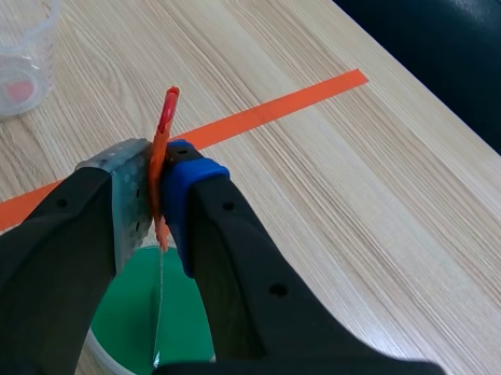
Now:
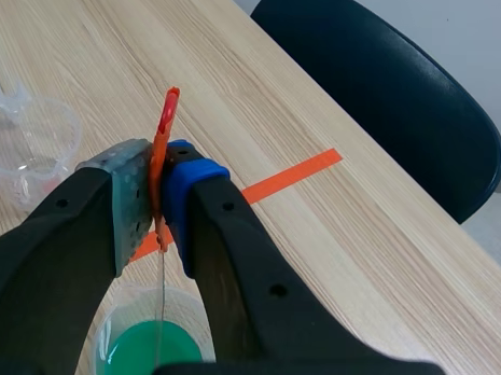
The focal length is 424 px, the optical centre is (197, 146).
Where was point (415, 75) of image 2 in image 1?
out of view
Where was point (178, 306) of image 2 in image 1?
hidden
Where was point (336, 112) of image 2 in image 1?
[358, 33]
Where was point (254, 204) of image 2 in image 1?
[272, 122]
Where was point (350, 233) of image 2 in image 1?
[384, 160]
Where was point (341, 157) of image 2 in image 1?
[366, 79]
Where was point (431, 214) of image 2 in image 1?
[470, 145]
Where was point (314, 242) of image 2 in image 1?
[343, 168]
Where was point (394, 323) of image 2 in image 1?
[443, 261]
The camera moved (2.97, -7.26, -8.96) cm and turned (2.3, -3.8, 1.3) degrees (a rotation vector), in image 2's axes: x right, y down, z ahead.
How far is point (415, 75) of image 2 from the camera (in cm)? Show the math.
Match in image 1: out of view, so can't triangulate
Depth by eye ~ 56.5 cm
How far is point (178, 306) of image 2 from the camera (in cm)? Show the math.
Match in image 1: hidden, so can't triangulate
Depth by eye ~ 38.9 cm
